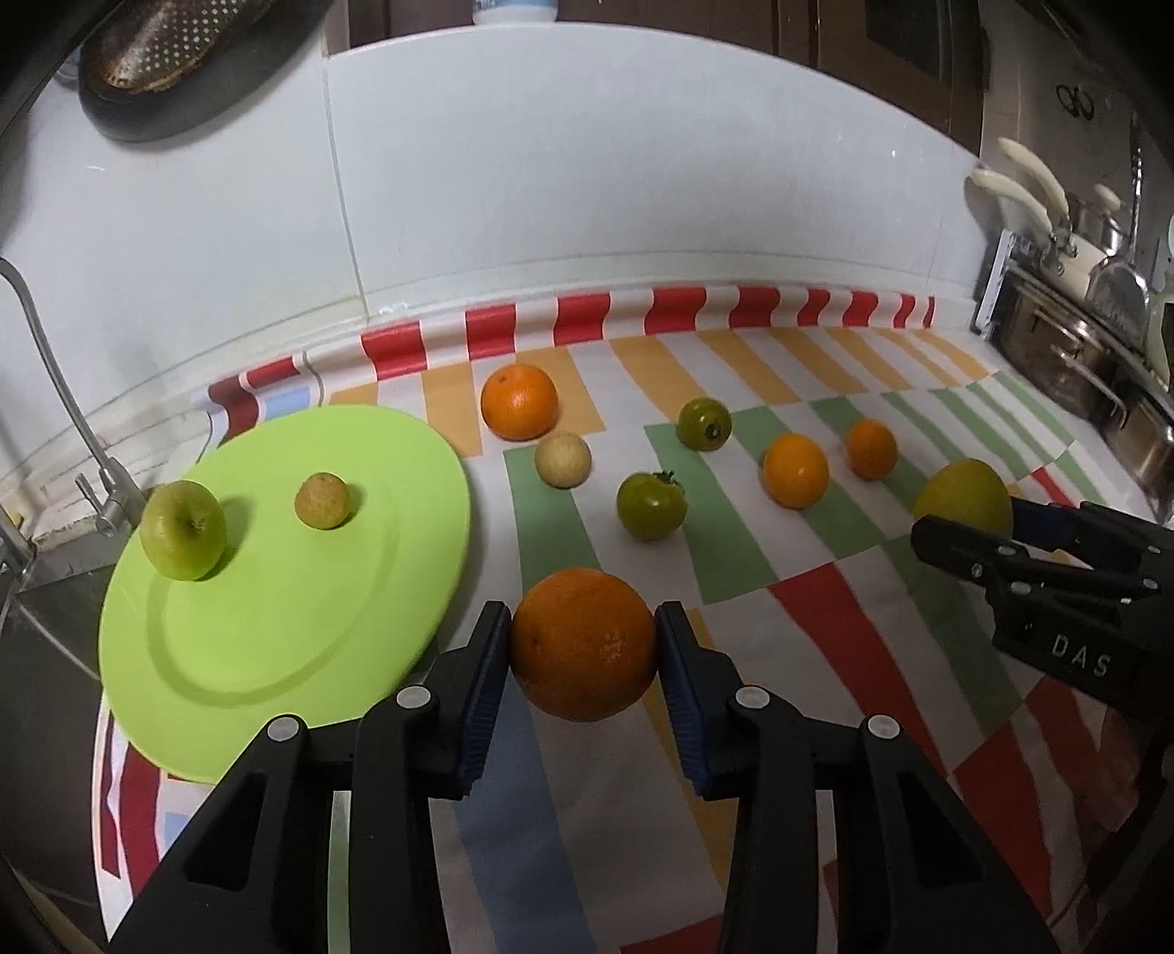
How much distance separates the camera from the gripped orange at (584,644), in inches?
Roughly 3.9 in.
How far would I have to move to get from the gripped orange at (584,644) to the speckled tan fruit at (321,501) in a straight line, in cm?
Roughly 14.4 cm.
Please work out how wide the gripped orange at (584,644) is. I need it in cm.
Roughly 3.5 cm.
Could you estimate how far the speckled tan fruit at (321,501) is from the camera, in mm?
Roughly 177 mm.
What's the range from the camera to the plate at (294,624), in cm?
Roughly 15.3 cm.
